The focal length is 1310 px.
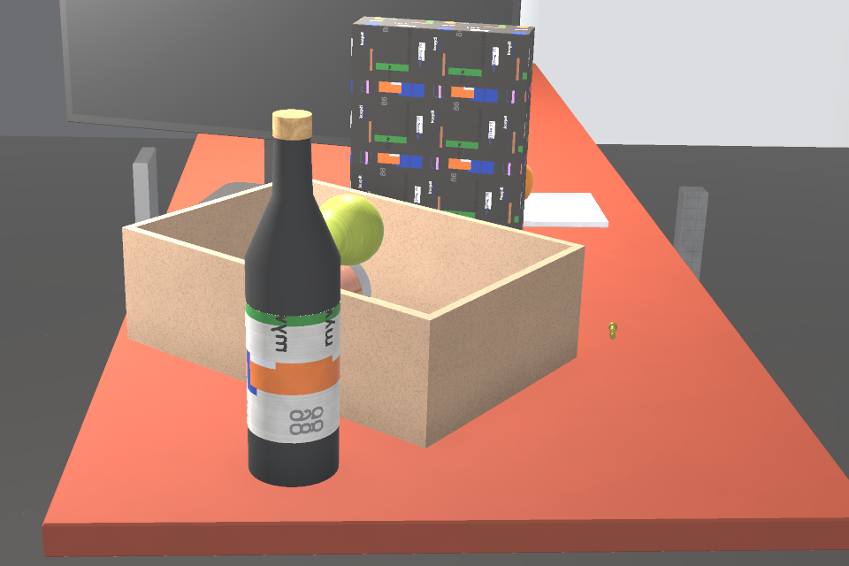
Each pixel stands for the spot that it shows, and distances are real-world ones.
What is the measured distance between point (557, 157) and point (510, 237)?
776mm

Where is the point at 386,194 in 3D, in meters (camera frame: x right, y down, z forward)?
(-0.043, -0.099, 1.464)

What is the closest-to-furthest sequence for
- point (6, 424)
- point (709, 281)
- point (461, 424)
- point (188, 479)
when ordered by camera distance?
point (188, 479), point (461, 424), point (6, 424), point (709, 281)

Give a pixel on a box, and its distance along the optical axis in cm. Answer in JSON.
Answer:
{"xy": [442, 115], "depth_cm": 142.1}

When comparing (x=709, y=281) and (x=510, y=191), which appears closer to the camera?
(x=510, y=191)

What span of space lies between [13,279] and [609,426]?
3.331 meters

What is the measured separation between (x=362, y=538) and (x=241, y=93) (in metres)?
0.856

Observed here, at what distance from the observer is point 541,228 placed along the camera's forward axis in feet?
5.707

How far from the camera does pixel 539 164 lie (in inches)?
80.48

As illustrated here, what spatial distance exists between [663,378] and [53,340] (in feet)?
9.026

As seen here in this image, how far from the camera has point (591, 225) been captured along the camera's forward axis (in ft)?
5.079

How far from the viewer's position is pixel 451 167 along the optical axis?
56.66 inches

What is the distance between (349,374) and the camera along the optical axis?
3.846ft

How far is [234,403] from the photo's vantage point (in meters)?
1.213

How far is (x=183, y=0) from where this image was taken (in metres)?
1.706

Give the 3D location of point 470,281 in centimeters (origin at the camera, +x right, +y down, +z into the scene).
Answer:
(4.8, -0.1, 138.4)

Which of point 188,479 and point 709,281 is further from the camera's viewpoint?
point 709,281

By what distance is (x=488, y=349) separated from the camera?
119.0 centimetres
